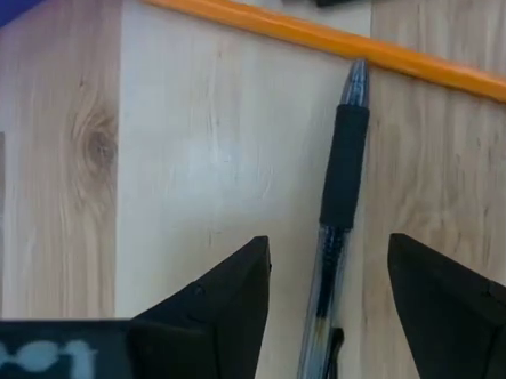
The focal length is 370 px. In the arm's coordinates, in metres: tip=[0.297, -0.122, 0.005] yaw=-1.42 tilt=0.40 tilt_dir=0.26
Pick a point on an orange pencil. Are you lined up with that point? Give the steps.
Orange pencil: pixel (411, 63)
Spot straight below the gripper: (331, 247)
Error right in the image ~ 0.026 m
Error up in the image ~ 0.061 m
Image right, in the arm's axes = (cos(yaw), sin(yaw)) = (cos(-1.42), sin(-1.42)) = (0.150, -0.989)
Image up, in the arm's axes = (-sin(yaw), cos(yaw)) = (0.989, 0.150)
Move = error right * image right + error up * image up = 0.026 * (0.150, -0.989) + 0.061 * (0.989, 0.150) = (0.064, -0.017) m
Goal = tip + move = (0.297, -0.122) + (0.064, -0.017) = (0.361, -0.139) m
Distance to move = sqrt(0.064**2 + (-0.017)**2) = 0.066 m
Lined up (within 0.02 m)? 0.066 >= 0.02, so no
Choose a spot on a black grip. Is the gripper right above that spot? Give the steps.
Black grip: pixel (338, 196)
Spot straight below the gripper: (331, 247)
Error right in the image ~ 0.002 m
Error up in the image ~ 0.017 m
Image right, in the arm's axes = (cos(yaw), sin(yaw)) = (cos(-1.42), sin(-1.42)) = (0.150, -0.989)
Image up, in the arm's axes = (-sin(yaw), cos(yaw)) = (0.989, 0.150)
Move = error right * image right + error up * image up = 0.002 * (0.150, -0.989) + 0.017 * (0.989, 0.150) = (0.017, 0.001) m
Goal = tip + move = (0.297, -0.122) + (0.017, 0.001) = (0.314, -0.121) m
Distance to move = sqrt(0.017**2 + 0.001**2) = 0.017 m
Lined up (within 0.02 m)? 0.017 < 0.02, so yes
